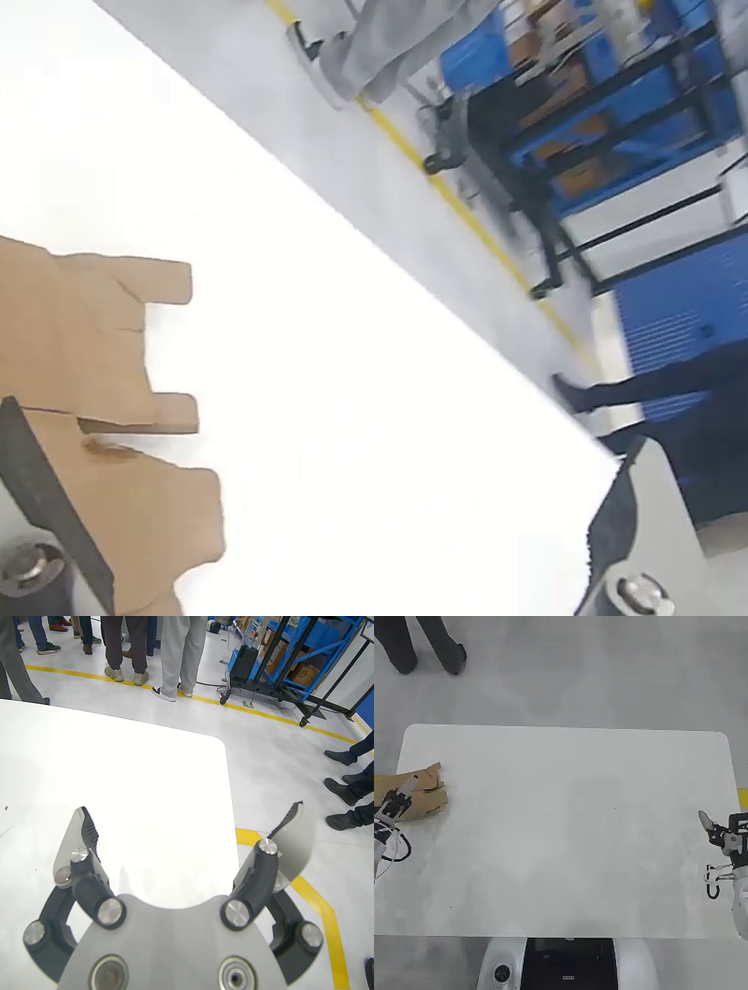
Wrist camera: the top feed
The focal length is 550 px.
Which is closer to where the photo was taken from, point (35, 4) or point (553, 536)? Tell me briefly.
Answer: Point (35, 4) is the nearer one.
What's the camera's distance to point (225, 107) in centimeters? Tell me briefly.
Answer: 140.7 centimeters, roughly.
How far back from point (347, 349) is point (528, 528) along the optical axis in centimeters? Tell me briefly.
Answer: 13.5 centimeters, approximately.
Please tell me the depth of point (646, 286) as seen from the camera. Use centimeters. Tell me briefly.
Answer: It's about 376.2 centimeters away.
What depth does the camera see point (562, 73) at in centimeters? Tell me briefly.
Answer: That's 290.0 centimeters.
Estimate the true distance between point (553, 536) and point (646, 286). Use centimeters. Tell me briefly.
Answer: About 361.7 centimeters.
